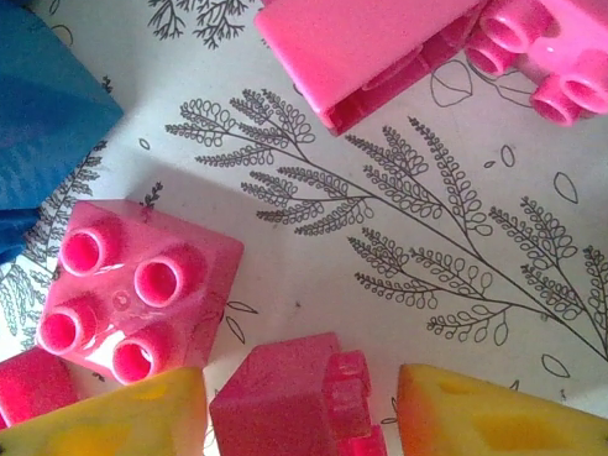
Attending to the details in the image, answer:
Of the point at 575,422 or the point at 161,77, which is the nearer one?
the point at 575,422

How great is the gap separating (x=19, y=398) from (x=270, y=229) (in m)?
0.062

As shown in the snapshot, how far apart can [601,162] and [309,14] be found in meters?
0.067

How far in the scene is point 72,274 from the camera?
0.310 ft

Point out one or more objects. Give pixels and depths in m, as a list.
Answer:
- pink brick (281, 434): 0.076 m

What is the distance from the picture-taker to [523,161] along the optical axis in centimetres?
9.9

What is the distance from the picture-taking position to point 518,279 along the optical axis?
10.1cm

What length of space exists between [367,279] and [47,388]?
7.4cm

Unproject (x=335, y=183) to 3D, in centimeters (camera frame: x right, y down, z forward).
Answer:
(0.7, -1.0, 10.5)

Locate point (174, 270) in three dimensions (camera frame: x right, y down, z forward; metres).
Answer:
(-0.023, 0.007, 0.087)

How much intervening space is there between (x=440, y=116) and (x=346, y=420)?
63mm

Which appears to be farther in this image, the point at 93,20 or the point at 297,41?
the point at 93,20

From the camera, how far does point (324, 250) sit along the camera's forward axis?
10.7 centimetres

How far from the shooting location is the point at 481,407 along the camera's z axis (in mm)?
74

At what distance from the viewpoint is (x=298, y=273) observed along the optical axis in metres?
0.108

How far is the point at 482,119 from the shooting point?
0.100m

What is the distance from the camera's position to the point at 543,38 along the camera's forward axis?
0.078m
